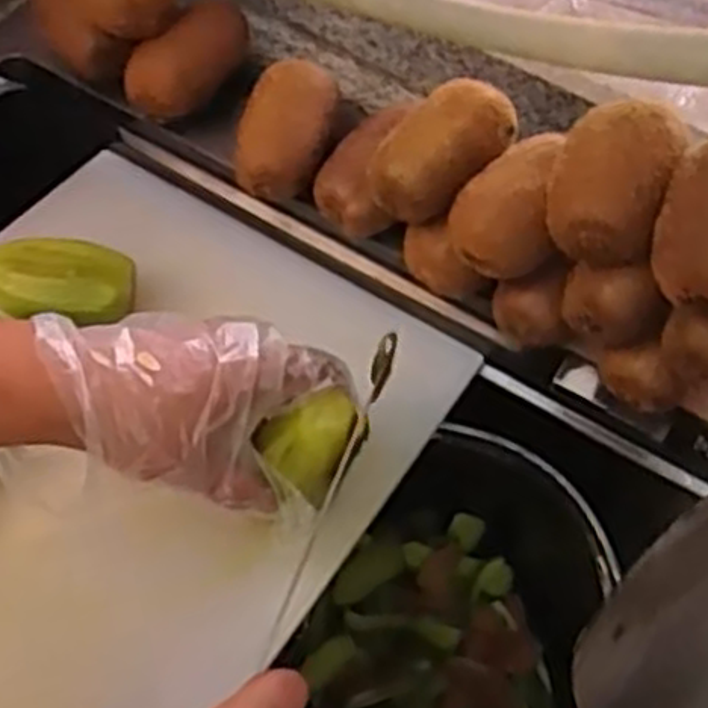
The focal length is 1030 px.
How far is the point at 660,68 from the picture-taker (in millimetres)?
419

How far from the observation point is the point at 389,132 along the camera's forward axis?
1.671 feet

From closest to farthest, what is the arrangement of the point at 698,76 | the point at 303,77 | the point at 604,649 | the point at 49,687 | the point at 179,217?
the point at 604,649 < the point at 698,76 < the point at 49,687 < the point at 303,77 < the point at 179,217

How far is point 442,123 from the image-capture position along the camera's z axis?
485 mm

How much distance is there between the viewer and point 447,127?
482 millimetres

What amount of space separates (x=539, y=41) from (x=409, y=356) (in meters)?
0.183

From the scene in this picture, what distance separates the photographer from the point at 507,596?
644 mm

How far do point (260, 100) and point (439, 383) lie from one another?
17.7 centimetres

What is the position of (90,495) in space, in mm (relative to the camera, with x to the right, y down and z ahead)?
(-123, 66, 493)

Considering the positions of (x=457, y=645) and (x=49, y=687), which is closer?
(x=49, y=687)

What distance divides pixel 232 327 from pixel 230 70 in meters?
0.212

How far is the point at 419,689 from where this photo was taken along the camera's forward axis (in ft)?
2.059

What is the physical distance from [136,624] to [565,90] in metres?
0.341

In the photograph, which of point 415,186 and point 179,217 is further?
point 179,217

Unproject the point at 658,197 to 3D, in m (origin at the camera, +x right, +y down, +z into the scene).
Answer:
(0.126, -0.065, 0.418)

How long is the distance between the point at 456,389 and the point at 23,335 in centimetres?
24.7

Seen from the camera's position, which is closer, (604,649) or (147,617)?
(604,649)

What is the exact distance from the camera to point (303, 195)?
0.544m

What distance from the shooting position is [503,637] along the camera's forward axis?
63.2 cm

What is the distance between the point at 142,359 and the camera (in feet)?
1.311

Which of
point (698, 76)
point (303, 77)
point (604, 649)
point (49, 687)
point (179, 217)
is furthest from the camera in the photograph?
point (179, 217)

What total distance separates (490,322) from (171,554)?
195 mm

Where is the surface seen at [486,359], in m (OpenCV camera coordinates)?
(0.072, 0.003, 0.559)
